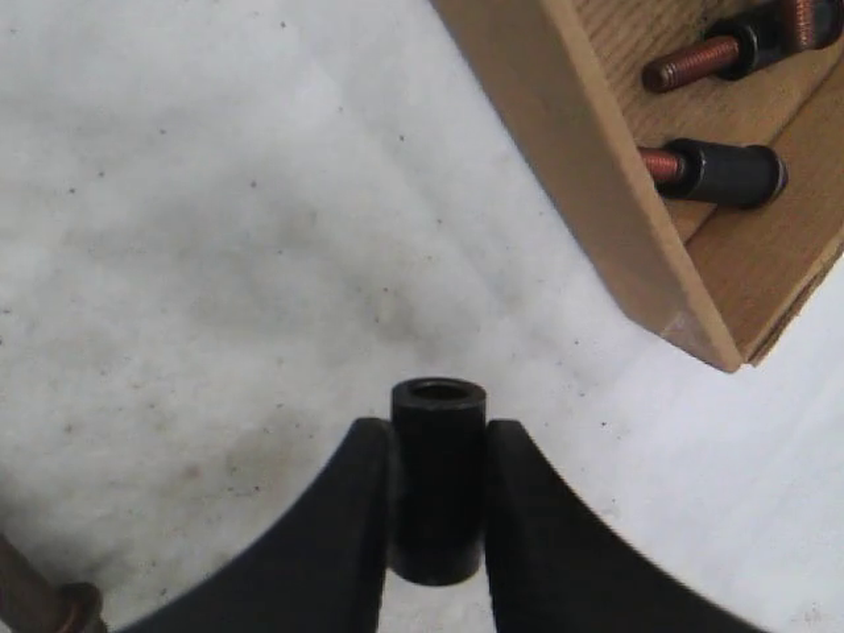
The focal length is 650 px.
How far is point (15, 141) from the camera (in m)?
0.113
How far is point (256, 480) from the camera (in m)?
0.158
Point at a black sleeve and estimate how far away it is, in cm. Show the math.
Location: (438, 482)
Edges: (437, 586), (438, 377)
Size in pixels = √((438 − 437)² + (586 − 377)²) = 209 px
Physical size ≈ 3.6 cm
Distance = focal length × physical size / size in pixels = 650 × 3.6 / 209 = 11.2 cm
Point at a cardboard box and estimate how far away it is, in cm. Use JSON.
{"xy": [594, 173], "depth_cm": 15.3}
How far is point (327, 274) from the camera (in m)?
0.153
